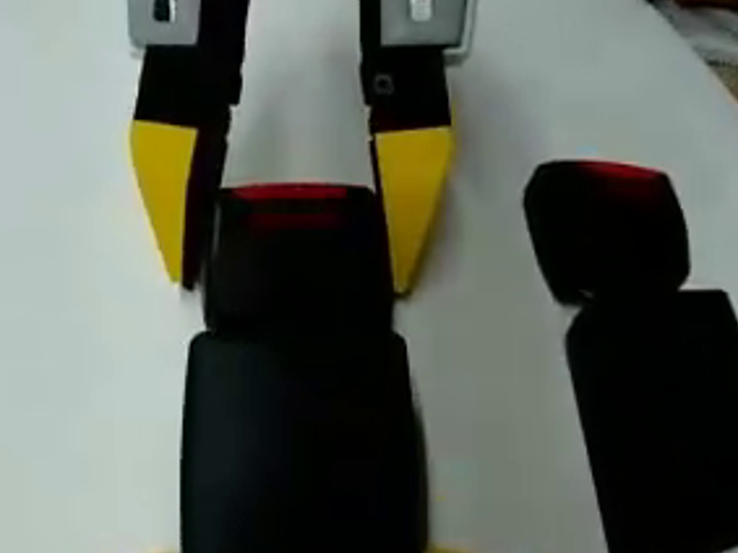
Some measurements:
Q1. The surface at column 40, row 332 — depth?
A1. 5.8 inches

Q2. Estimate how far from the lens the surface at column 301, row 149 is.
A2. 7.8 inches

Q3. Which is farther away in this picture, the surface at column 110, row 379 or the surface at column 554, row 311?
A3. the surface at column 554, row 311

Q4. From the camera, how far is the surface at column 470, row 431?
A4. 5.6 inches

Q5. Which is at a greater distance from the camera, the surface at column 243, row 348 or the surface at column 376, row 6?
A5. the surface at column 376, row 6

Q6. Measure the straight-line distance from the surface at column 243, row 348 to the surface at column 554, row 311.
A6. 4.0 inches

